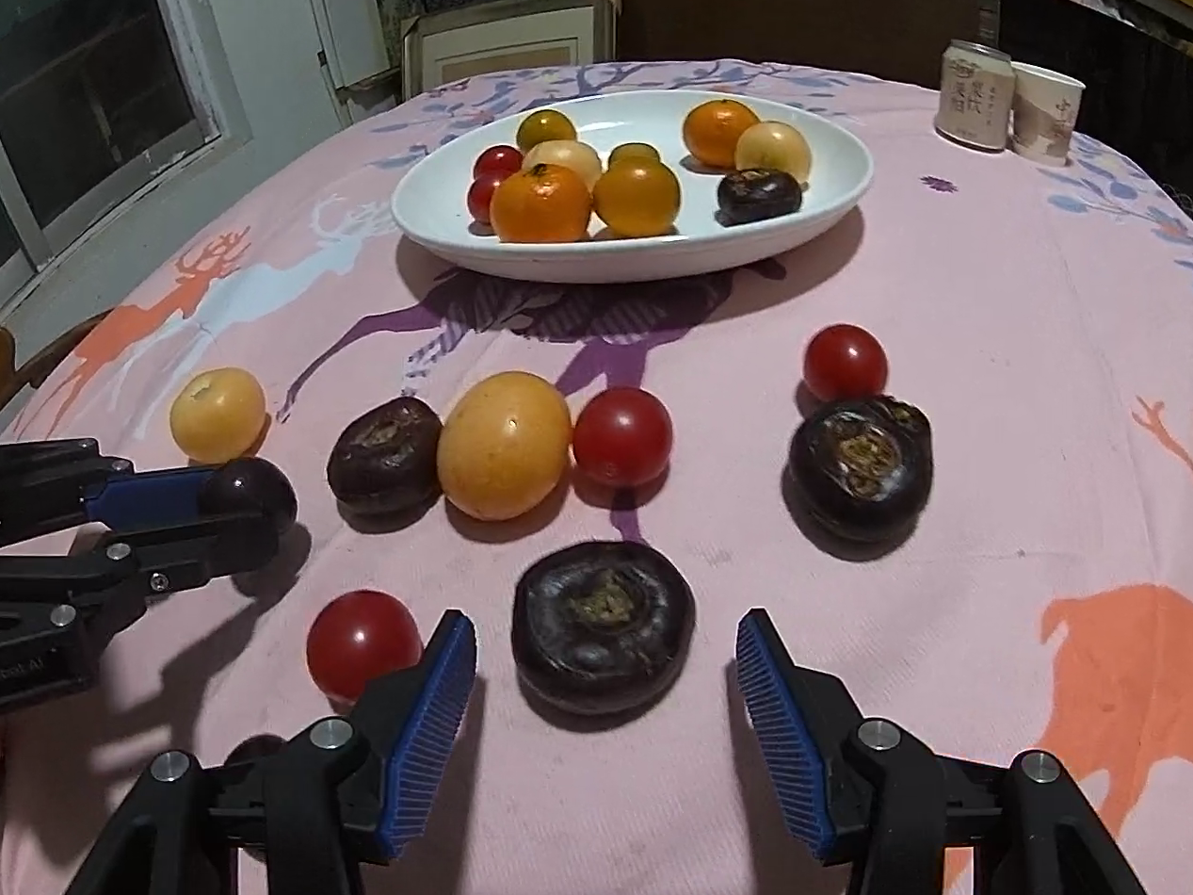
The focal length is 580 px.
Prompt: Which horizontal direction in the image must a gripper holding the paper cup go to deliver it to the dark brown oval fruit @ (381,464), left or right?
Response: left

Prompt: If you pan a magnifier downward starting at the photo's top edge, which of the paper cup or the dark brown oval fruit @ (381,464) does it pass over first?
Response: the paper cup

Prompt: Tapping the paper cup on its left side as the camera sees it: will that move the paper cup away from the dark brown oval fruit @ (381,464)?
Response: yes

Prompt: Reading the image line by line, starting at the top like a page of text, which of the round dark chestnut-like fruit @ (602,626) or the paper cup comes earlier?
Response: the paper cup

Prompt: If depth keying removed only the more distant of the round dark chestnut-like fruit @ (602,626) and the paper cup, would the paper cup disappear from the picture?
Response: yes

